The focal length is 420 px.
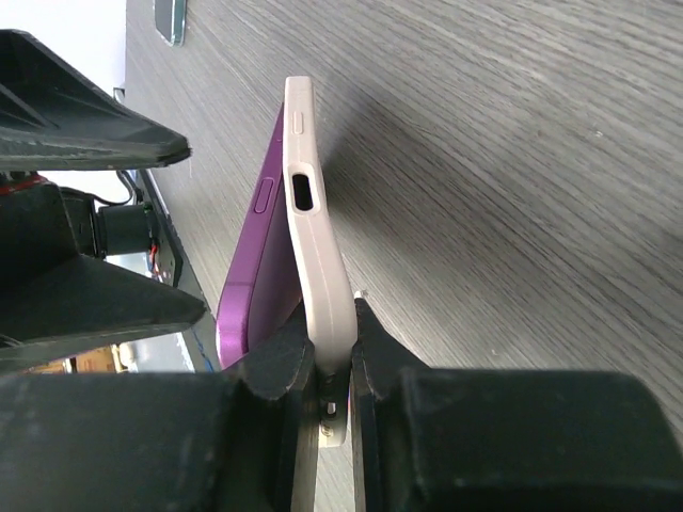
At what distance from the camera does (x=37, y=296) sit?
0.566 ft

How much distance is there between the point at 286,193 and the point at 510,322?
3.58 inches

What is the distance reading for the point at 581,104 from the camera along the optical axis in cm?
12.1

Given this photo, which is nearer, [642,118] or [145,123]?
[642,118]

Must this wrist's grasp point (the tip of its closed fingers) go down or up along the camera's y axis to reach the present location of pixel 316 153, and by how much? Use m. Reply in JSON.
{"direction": "up", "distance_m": 0.052}

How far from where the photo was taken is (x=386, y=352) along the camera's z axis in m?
0.09

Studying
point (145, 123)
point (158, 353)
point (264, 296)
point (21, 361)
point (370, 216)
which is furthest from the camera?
point (158, 353)

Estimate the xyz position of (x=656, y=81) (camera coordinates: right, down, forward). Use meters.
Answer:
(0.081, -0.045, 0.107)

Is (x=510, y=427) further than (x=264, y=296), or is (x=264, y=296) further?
(x=264, y=296)

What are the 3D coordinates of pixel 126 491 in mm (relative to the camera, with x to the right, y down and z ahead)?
(-15, 17, 29)

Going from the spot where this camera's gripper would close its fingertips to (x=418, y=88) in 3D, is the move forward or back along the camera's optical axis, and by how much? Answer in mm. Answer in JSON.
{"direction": "forward", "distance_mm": 20}

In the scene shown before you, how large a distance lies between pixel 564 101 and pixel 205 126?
31.6 cm

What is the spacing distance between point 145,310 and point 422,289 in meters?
0.12

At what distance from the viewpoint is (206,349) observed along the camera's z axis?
0.44 m

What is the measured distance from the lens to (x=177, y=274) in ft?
1.61

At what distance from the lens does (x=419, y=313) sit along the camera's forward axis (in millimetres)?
184

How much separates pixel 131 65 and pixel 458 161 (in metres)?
0.58

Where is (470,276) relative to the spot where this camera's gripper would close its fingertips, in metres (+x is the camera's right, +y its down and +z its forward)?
(0.052, -0.010, 0.011)

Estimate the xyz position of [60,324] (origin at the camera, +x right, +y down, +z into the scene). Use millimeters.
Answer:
(-110, 27, 160)

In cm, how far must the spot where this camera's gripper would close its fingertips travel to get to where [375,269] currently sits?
6.0

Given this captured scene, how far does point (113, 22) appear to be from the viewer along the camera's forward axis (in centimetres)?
63.5

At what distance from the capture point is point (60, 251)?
19.0 cm

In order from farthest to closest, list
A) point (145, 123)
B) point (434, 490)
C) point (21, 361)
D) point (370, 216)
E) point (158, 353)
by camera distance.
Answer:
1. point (158, 353)
2. point (370, 216)
3. point (21, 361)
4. point (145, 123)
5. point (434, 490)

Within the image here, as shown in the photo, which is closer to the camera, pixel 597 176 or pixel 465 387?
pixel 465 387

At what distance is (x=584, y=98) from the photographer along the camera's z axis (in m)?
0.12

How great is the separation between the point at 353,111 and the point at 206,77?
0.690 ft
